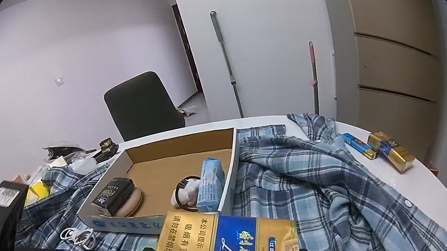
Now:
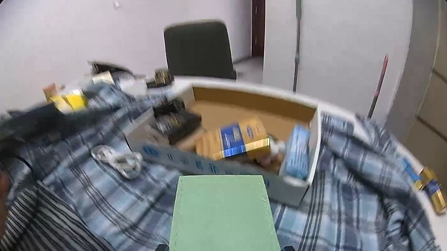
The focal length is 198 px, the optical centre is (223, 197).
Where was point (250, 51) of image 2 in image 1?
[195, 87]
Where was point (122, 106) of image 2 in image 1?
[76, 187]
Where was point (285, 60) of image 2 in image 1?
[223, 87]
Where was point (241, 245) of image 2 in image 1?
out of view
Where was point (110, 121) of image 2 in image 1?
[68, 203]
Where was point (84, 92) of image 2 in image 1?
[43, 180]
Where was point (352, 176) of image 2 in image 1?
[284, 180]
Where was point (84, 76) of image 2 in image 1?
[44, 162]
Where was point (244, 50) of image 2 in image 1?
[190, 87]
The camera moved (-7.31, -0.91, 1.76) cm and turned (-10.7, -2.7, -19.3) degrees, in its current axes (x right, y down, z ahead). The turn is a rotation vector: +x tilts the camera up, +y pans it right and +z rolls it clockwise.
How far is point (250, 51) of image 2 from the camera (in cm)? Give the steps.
Same point in image 1: (195, 87)
Lens distortion: too large to triangulate
Depth ≈ 316.8 cm
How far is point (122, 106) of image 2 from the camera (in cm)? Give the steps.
Same point in image 1: (76, 187)
Lens distortion: too large to triangulate
Depth ≈ 32.3 cm
